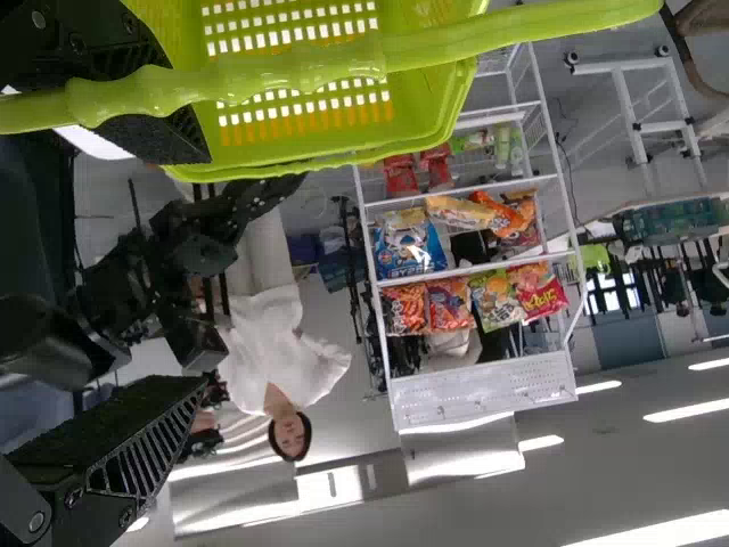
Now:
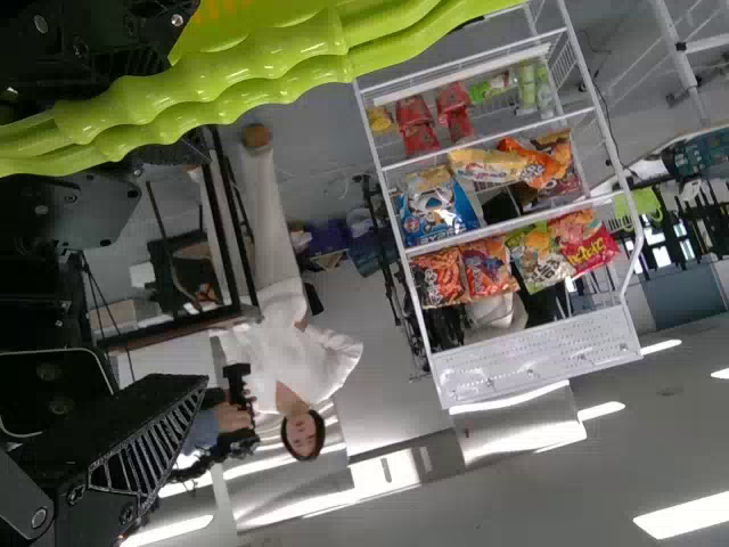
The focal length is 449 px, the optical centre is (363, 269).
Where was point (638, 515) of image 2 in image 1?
[566, 542]
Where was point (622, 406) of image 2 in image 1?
[561, 440]
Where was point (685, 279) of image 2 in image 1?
[629, 327]
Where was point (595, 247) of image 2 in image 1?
[546, 297]
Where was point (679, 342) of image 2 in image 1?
[619, 384]
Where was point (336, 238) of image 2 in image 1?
[308, 252]
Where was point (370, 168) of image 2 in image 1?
[349, 191]
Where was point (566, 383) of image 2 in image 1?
[511, 414]
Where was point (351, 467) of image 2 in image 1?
[297, 479]
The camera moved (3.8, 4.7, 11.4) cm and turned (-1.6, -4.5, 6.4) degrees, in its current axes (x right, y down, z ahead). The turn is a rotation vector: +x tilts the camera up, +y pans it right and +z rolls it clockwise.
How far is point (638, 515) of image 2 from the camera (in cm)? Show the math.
In image 1: (566, 542)
Lens distortion: small
With the camera's turn undone = (566, 542) rotated by (1.6, 4.5, -6.4) degrees = (636, 509)
Shift in y = 509 - 515 = -6 px, too small to triangulate
Depth: about 285.1 cm
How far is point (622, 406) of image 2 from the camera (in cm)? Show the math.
In image 1: (561, 440)
Lens distortion: small
With the camera's turn undone = (561, 440) rotated by (1.6, 4.5, -6.4) degrees = (620, 407)
Shift in x = 620 - 622 = -2 px, too small to triangulate
Depth: about 489.0 cm
